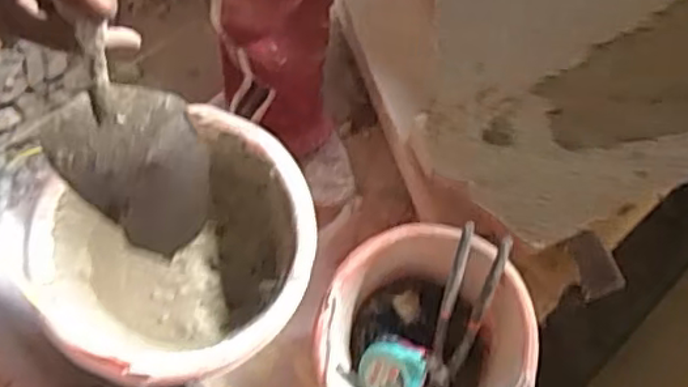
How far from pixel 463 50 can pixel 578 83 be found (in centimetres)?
7.4

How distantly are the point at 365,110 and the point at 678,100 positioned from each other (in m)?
0.832

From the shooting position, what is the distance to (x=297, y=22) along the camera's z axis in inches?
34.22

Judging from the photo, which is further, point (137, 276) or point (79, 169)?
point (137, 276)

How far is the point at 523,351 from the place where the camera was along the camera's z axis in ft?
2.749

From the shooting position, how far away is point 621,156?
29.3cm

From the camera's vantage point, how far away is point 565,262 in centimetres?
102.1

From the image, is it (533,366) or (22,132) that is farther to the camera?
(22,132)

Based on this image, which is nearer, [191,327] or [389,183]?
[191,327]

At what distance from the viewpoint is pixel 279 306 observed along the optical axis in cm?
82.2

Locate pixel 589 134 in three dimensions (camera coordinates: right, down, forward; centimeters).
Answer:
(9.2, -2.2, 28.0)

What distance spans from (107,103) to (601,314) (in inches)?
59.84

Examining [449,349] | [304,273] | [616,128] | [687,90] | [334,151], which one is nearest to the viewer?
[687,90]

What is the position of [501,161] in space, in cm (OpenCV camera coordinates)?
(6.5, -1.3, 31.1)

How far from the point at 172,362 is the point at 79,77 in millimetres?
1305

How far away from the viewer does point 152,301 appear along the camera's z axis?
35.20 inches

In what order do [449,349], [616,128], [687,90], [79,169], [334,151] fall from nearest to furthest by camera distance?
[687,90]
[616,128]
[79,169]
[449,349]
[334,151]

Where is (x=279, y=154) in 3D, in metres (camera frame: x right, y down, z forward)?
(-0.071, -0.043, 0.850)

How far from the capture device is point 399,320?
966 mm

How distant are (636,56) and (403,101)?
29.31 inches

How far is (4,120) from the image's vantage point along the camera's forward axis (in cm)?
186.2

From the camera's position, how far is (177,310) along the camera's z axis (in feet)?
2.927

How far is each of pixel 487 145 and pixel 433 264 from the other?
639 mm
